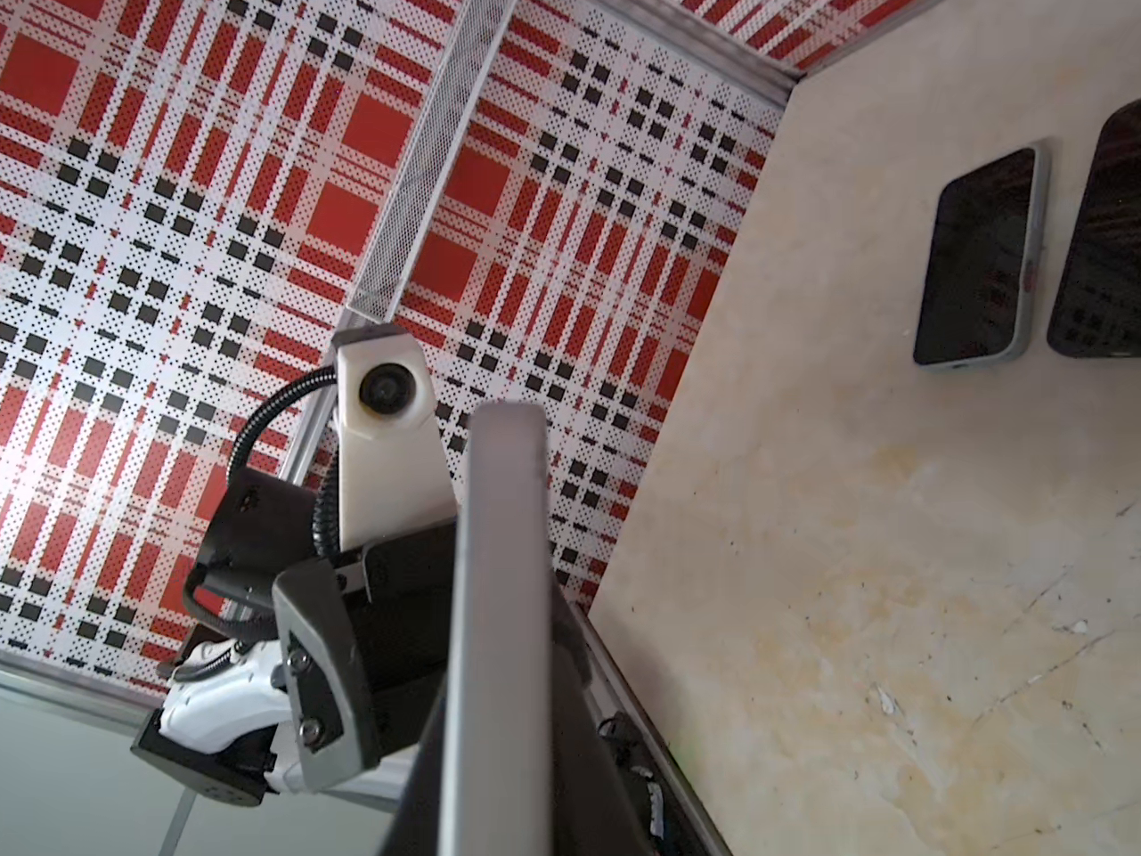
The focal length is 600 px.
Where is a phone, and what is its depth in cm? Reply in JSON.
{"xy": [984, 248], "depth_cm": 41.6}
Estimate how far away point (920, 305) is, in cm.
46.2
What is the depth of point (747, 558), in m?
0.539
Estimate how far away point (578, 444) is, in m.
0.832
